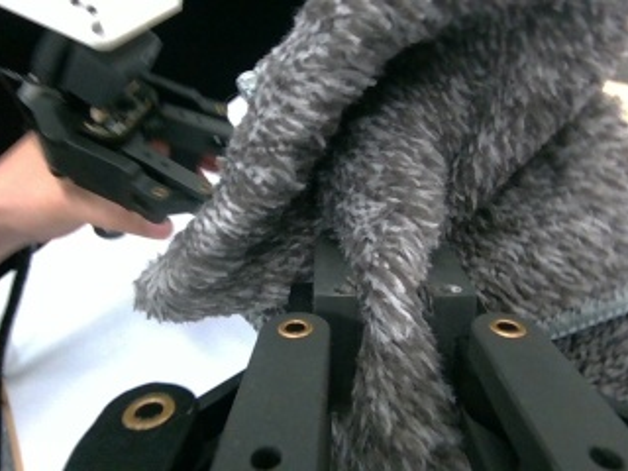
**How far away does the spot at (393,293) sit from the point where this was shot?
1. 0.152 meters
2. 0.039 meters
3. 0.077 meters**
3

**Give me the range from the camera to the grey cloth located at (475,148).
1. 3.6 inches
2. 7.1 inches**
1

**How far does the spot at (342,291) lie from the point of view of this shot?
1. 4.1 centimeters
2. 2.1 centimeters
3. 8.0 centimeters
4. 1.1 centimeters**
3

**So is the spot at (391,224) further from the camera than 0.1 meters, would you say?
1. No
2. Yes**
1

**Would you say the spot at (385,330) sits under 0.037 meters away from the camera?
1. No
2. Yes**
1

